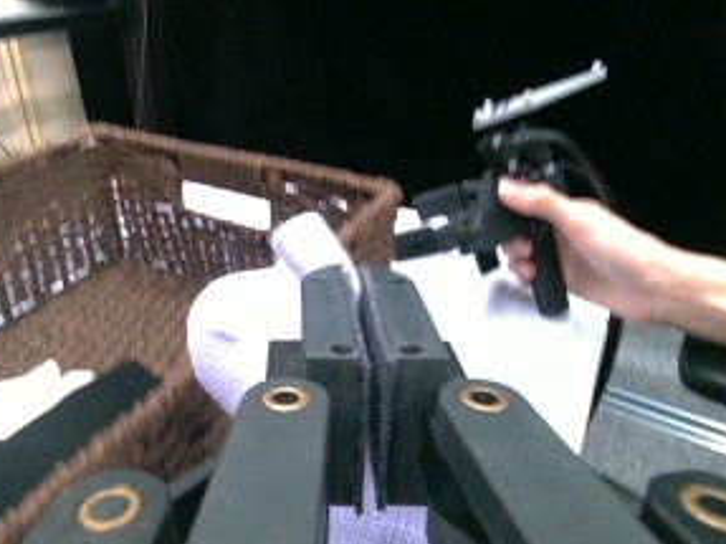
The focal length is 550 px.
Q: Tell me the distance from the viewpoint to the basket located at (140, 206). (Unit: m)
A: 0.431 metres
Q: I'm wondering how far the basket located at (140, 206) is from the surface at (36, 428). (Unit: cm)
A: 21.5 centimetres
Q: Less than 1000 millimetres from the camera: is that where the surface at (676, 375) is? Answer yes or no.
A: no
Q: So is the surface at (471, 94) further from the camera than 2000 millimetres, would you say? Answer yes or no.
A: no
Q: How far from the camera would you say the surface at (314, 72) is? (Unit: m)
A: 1.444 metres
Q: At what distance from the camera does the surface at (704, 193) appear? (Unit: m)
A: 1.160 metres
